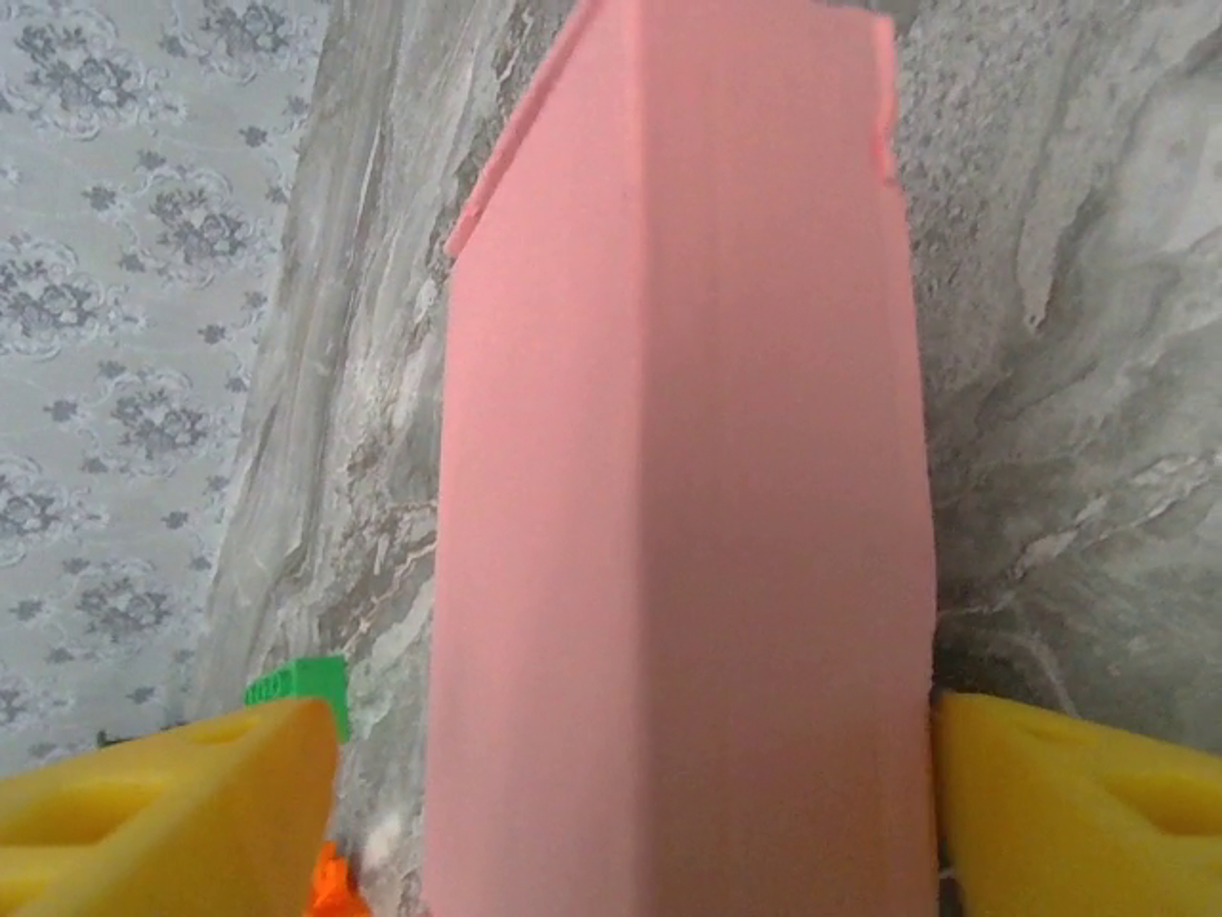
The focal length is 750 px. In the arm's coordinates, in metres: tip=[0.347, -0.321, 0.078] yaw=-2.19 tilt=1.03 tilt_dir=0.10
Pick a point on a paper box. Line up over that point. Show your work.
Paper box: at (688, 478)
Going straight down, the gripper lands at: (630, 741)
Offset right in the image ~ 0.020 m
Offset up in the image ~ 0.028 m
Image right, in the arm's axes = (cos(yaw), sin(yaw)) = (cos(-2.19), sin(-2.19)) = (-0.580, -0.814)
Image up, in the arm's axes = (-sin(yaw), cos(yaw)) = (0.814, -0.580)
Move = offset right * image right + offset up * image up = 0.020 * (-0.580, -0.814) + 0.028 * (0.814, -0.580) = (0.011, -0.033) m
Goal = tip + move = (0.347, -0.321) + (0.011, -0.033) = (0.358, -0.354) m
Length of the move = sqrt(0.011**2 + (-0.033)**2) = 0.035 m
Lined up before moving (within 0.02 m)? 0.035 >= 0.02, so no
